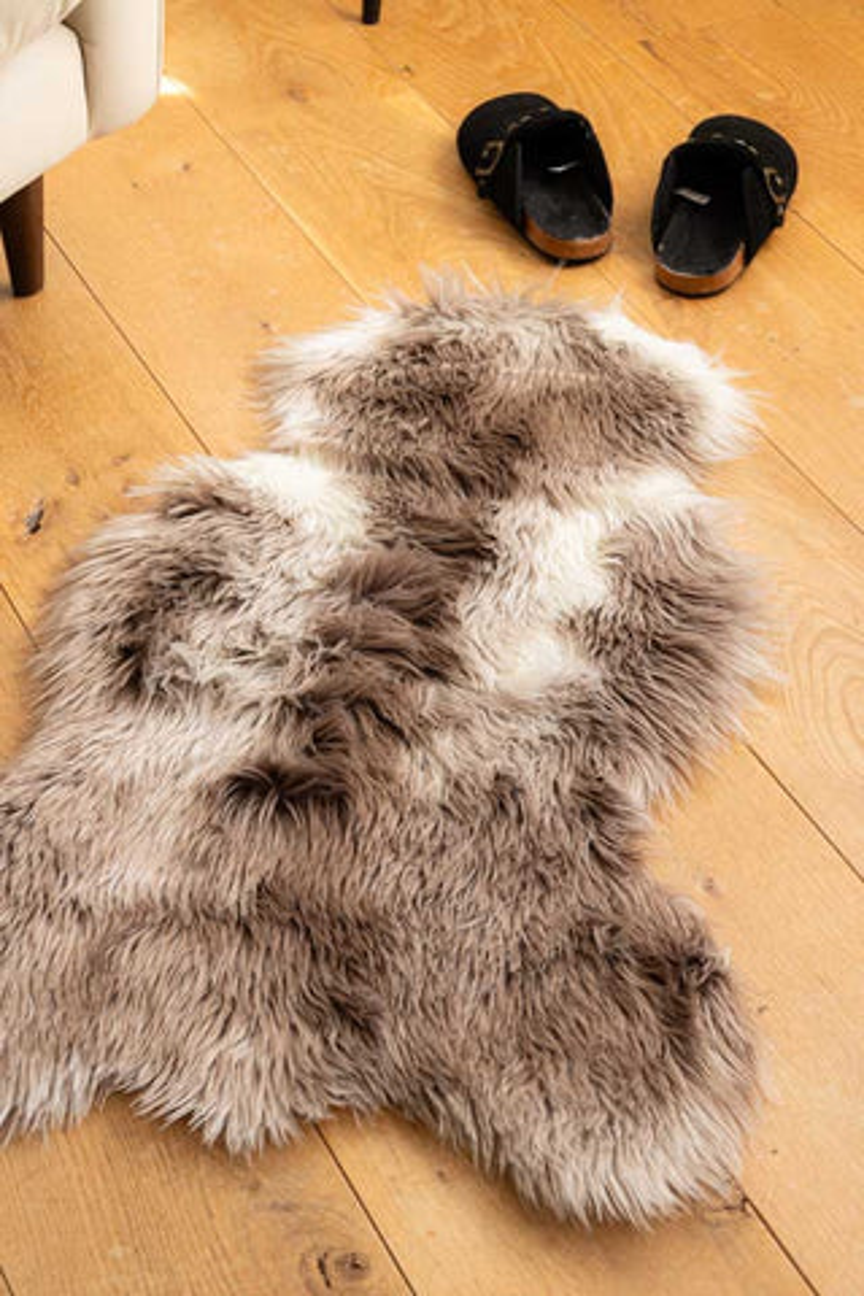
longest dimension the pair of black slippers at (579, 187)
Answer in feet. 1.2 ft.
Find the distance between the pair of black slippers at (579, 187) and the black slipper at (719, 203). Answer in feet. 0.5 ft.
